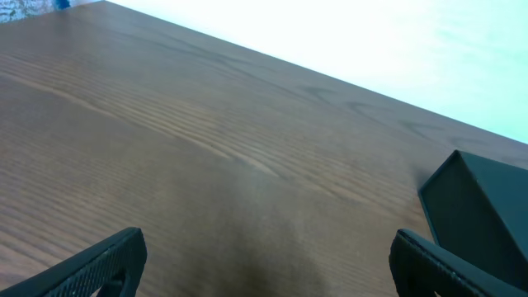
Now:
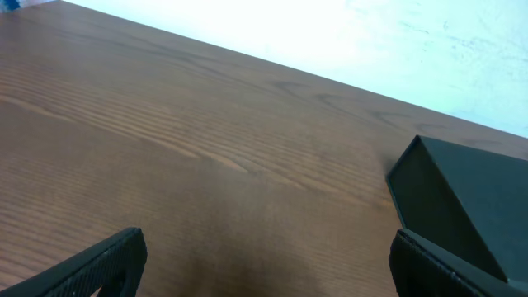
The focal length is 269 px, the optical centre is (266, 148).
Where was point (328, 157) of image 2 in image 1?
[359, 166]
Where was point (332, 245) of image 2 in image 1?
[361, 257]
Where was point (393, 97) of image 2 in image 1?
[426, 109]
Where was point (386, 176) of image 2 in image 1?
[419, 190]
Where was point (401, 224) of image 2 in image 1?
[434, 242]
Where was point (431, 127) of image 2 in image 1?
[467, 142]
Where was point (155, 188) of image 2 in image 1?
[189, 186]
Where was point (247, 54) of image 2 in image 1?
[279, 59]
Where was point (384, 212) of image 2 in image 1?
[416, 227]
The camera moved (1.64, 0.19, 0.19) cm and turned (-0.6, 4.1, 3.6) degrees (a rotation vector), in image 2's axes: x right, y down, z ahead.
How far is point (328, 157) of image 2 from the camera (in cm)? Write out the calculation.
Same point in image 1: (359, 166)
Lens distortion: small
Without the rotation = (359, 166) rotated by (0.6, -4.1, -3.6) degrees = (339, 158)
Parallax in x = 339 - 328 = 11 px
Pixels from centre = 339 - 266 = 73 px
Depth = (focal length * move right - pixels from centre * move ahead) / parallax = (269 * 1.64 - 73 * 0.19) / 11 = (441.16 - 13.87) / 11 = 427.29 / 11 = 38.8 cm
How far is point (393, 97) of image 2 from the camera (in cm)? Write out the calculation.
Same point in image 1: (426, 109)
Lens distortion: small
Without the rotation = (426, 109) rotated by (0.6, -4.1, -3.6) degrees = (399, 99)
Parallax in x = 399 - 393 = 6 px, too small to triangulate
Estimated depth: about 62.3 cm
